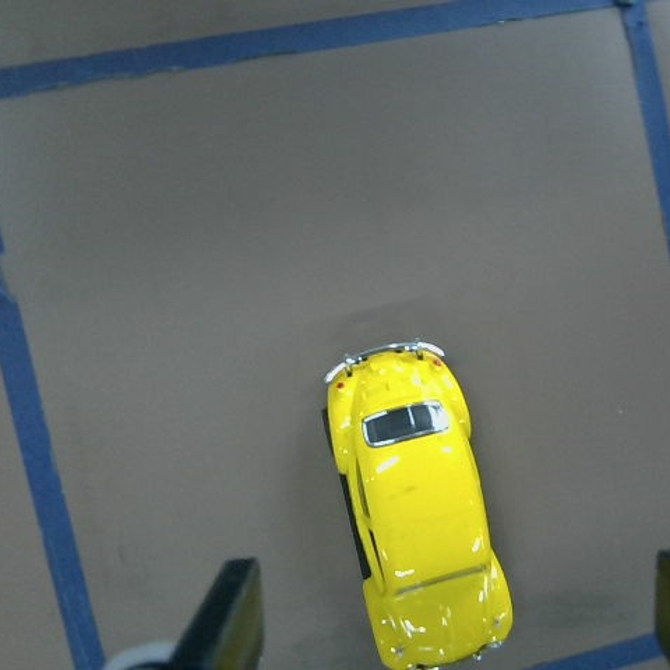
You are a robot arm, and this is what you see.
My fingers need to get to the yellow beetle car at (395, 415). Left or right, up or down, forward or back, by how much each? Reply in plain English.
Answer:
Should be 15 millimeters to the left, 28 millimeters up and 46 millimeters forward.
